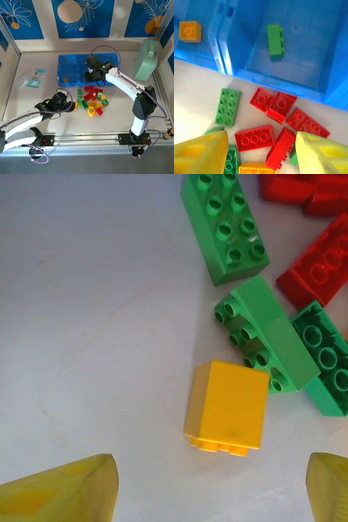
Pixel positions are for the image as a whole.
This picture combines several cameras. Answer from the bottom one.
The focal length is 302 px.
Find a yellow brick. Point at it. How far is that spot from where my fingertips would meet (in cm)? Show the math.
Where the fingertips would meet: pixel (212, 468), depth: about 9.4 cm
Yellow brick: pixel (225, 406), depth: about 14.3 cm
Forward = object depth - fingertip depth = 14.3 - 9.4 = 4.9 cm
Right of the fingertips: about 0.7 cm
Down from the fingertips: about -1.2 cm
Distance = sqrt(forward^2 + right^2 + down^2) = sqrt(4.9^2 + 0.7^2 + (-1.2)^2) = 5.1 cm
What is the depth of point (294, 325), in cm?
17.8
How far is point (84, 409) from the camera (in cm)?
15.3
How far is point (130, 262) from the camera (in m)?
0.173
